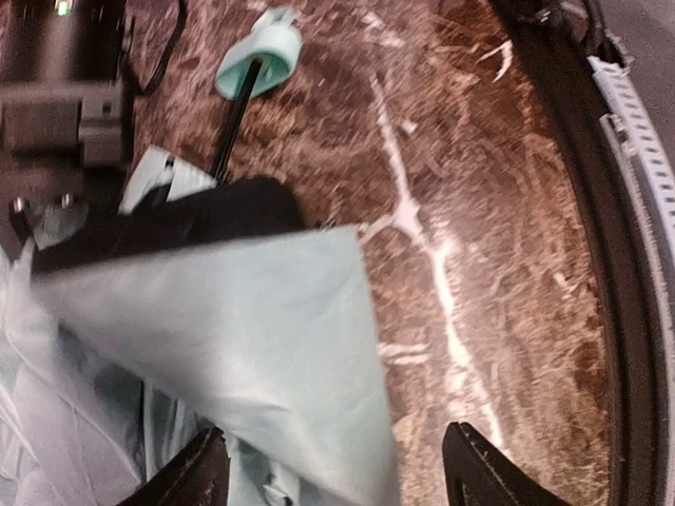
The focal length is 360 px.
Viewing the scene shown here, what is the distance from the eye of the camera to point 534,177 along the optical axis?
190 millimetres

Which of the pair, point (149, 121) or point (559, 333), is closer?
point (559, 333)

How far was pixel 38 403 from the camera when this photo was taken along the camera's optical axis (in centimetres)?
13.4

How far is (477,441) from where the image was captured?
7.5cm

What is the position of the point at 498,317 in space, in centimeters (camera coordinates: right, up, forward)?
(8.4, -3.1, 16.5)

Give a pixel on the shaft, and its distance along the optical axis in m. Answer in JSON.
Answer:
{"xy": [234, 116], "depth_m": 0.191}

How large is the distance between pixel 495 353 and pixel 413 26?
22.8cm

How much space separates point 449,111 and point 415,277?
0.358 feet

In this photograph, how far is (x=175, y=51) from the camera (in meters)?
0.218

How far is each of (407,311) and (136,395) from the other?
0.133m

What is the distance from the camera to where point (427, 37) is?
0.735 feet

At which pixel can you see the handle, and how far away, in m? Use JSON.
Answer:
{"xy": [261, 53], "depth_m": 0.170}

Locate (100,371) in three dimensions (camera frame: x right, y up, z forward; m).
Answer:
(-0.108, -0.055, 0.142)

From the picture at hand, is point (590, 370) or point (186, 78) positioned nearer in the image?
point (590, 370)

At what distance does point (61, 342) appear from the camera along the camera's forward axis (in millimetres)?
143

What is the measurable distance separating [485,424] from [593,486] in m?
0.088

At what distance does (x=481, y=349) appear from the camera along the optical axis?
0.160 meters

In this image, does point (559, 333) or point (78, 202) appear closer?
point (78, 202)

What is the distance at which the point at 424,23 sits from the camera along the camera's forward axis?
22.9 cm
